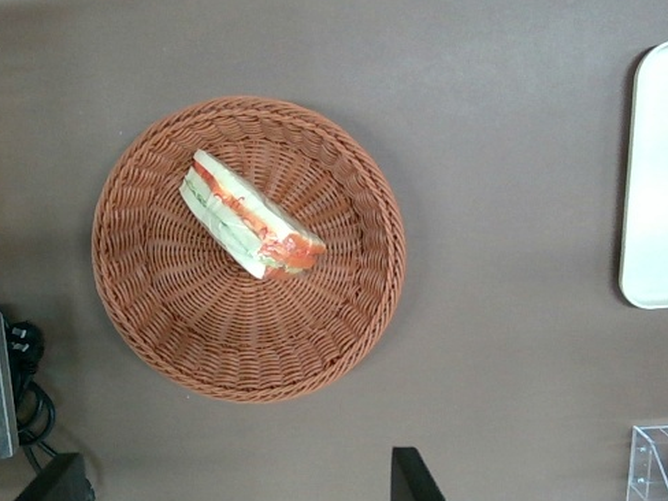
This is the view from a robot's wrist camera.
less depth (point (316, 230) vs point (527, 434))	point (316, 230)
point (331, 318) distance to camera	54.8 centimeters
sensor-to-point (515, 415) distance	59.9 centimeters
